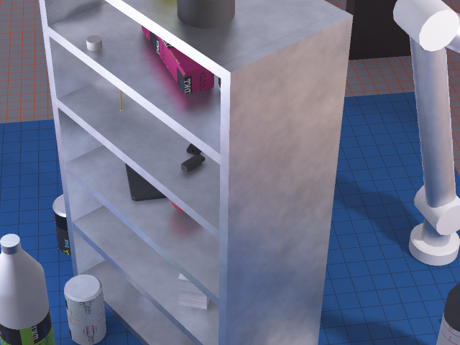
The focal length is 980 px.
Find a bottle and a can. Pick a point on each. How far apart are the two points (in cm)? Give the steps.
Bottle: at (23, 297), depth ≈ 153.4 cm
Can: at (85, 309), depth ≈ 168.7 cm
Gap across the image ≈ 8.5 cm
Depth gap = 168.7 − 153.4 = 15.3 cm
Total distance = √(gap across the image² + depth gap²) = √(8.5² + 15.3²) = 17.5 cm
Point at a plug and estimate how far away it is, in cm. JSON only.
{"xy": [192, 163], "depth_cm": 145.7}
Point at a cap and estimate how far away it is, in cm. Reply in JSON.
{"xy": [94, 43], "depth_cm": 145.4}
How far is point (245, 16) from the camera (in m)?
1.280
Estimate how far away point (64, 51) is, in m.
1.563
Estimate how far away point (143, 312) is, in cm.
179.2
